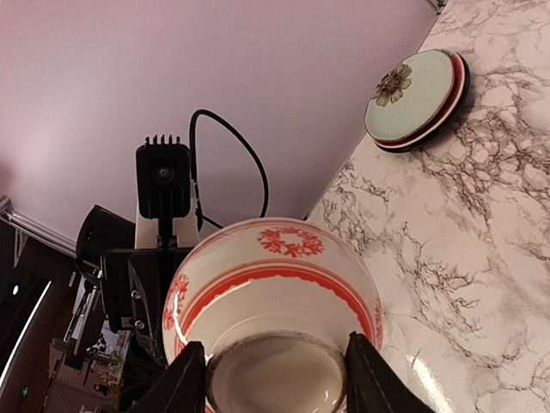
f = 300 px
Checking: how far is the point at 133,105 from my camera right now? Answer: Measured from the camera, the point at 133,105 is 56.0 centimeters away.
please estimate depth for the point at 68,396 Answer: Looking through the camera, the point at 68,396 is about 221.8 centimeters away.
Range to the point at 400,249? Answer: The z-distance from the camera to the point at 400,249 is 38.9 centimeters.
Give the depth of the point at 134,369 relative to the camera. Answer: The camera is separated from the point at 134,369 by 289.7 centimeters.
Tell me how much more distant the point at 460,300 is than the point at 366,367. Answer: Subtracting the depth of the point at 366,367 from that of the point at 460,300 gives 20.2 centimeters.
I'd like the distance from the camera to the point at 456,197. Answer: The distance from the camera to the point at 456,197 is 33.4 centimeters.
distance the point at 460,300 and the point at 133,105 Answer: The segment joining the point at 460,300 and the point at 133,105 has a length of 65.8 centimeters.
